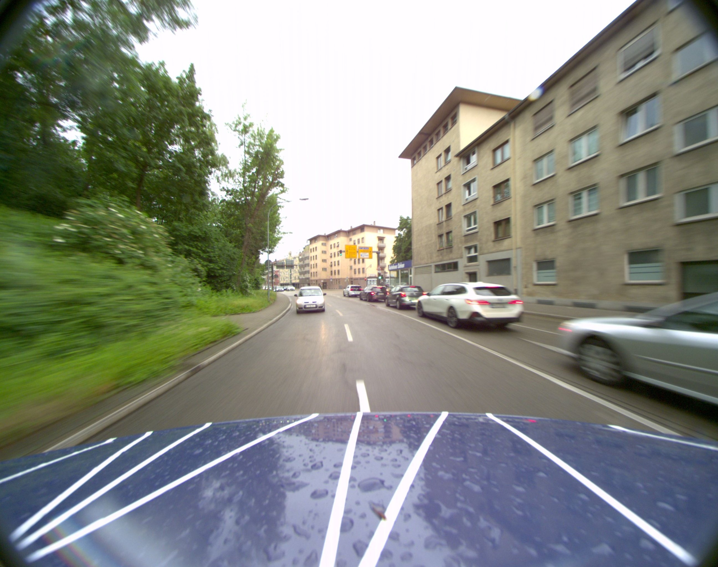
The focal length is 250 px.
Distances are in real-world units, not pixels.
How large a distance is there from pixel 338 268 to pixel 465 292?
7208cm

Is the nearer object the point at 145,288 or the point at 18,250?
the point at 145,288

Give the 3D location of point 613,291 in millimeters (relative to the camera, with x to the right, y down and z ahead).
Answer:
(11854, 222, 11814)

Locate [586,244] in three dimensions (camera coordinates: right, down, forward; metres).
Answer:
(11.56, -2.11, 12.91)

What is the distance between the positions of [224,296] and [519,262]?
19.8 m

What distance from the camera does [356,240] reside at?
244 feet

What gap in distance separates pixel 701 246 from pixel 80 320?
18.0 metres

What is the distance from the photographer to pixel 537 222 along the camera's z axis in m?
15.8

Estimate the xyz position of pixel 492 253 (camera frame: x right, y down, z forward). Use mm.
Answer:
(10160, -2501, 19454)

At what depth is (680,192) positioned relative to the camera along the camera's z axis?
31.4ft

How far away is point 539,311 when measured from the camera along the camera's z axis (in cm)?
1315

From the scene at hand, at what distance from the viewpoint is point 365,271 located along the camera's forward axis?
7046 centimetres

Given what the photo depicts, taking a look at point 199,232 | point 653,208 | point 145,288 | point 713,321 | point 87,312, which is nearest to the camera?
point 713,321

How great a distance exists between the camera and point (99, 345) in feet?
14.6

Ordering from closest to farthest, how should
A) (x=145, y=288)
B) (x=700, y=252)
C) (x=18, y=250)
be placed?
1. (x=145, y=288)
2. (x=18, y=250)
3. (x=700, y=252)

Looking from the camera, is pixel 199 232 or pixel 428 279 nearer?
pixel 199 232

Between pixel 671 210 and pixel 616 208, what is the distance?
1.94 m

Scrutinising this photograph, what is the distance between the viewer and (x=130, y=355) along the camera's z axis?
4089mm

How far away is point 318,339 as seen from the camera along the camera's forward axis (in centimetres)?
786

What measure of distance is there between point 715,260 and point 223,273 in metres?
26.1

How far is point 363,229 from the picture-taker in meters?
71.1

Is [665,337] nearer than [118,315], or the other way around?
[665,337]

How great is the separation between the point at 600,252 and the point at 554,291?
3.13m
